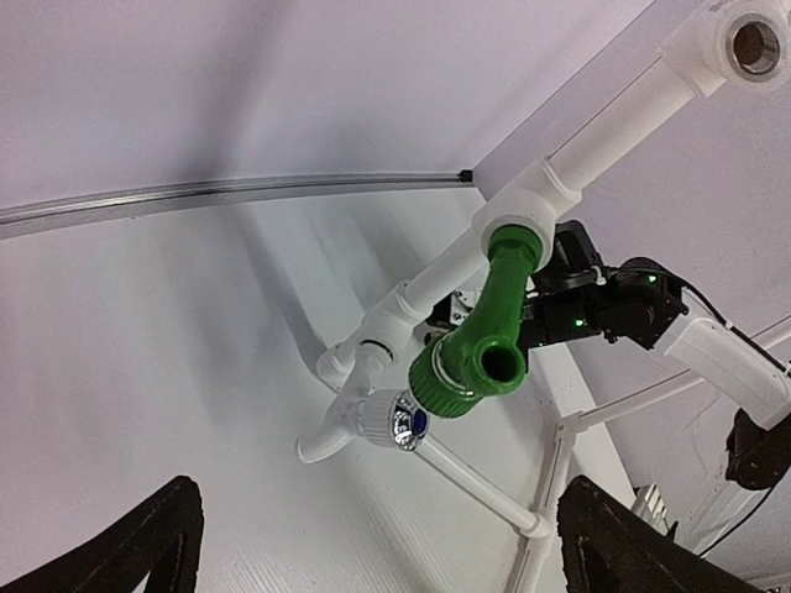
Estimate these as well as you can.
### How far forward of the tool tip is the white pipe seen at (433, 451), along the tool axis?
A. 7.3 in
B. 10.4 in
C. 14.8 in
B

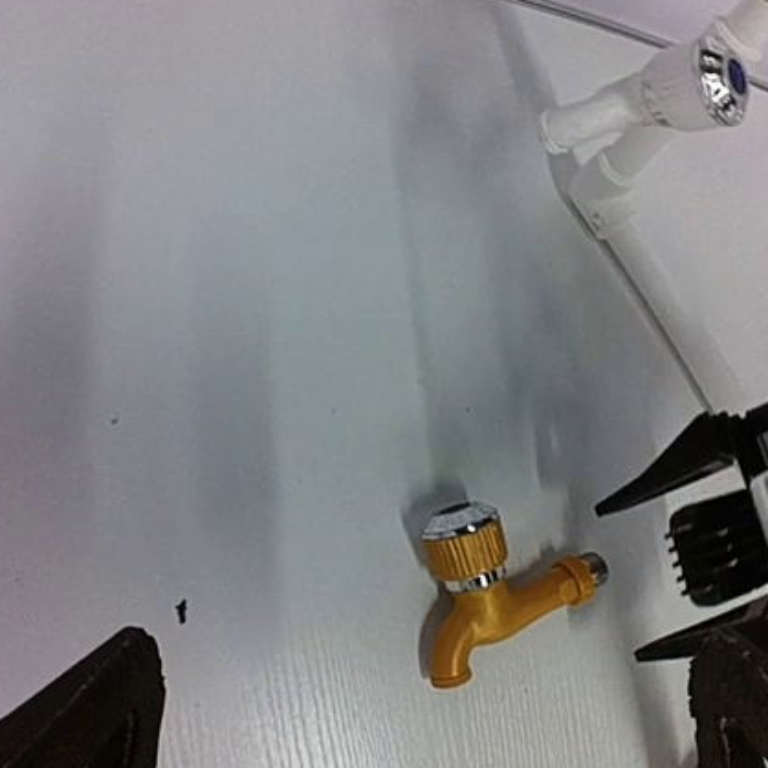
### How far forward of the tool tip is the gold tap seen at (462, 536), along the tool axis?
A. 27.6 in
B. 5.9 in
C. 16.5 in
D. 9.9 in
B

